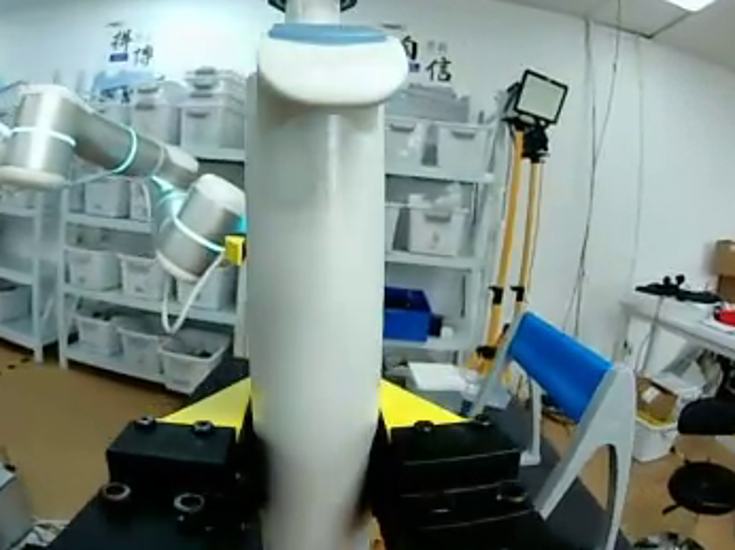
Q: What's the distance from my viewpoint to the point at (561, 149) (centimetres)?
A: Around 263.5 centimetres.
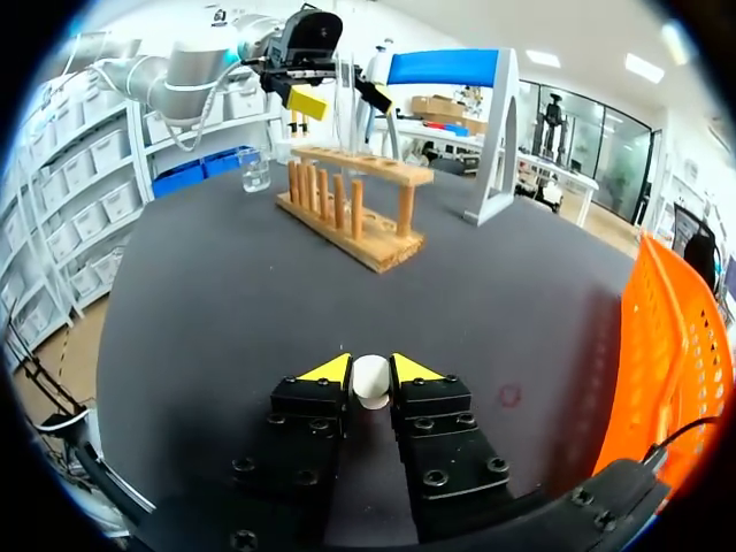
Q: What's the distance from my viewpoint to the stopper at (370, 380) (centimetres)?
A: Around 9.9 centimetres.
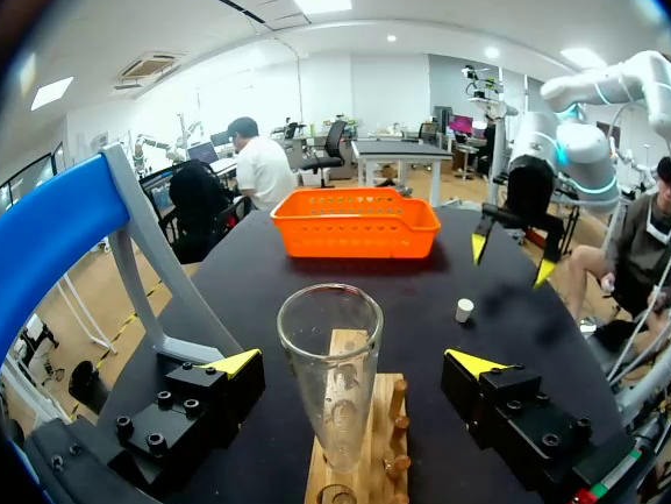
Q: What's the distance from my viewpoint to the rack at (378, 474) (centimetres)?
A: Around 14.0 centimetres.
